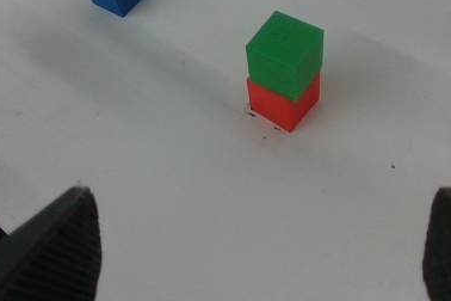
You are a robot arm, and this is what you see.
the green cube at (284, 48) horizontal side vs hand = Right
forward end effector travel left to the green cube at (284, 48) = 33.5 cm
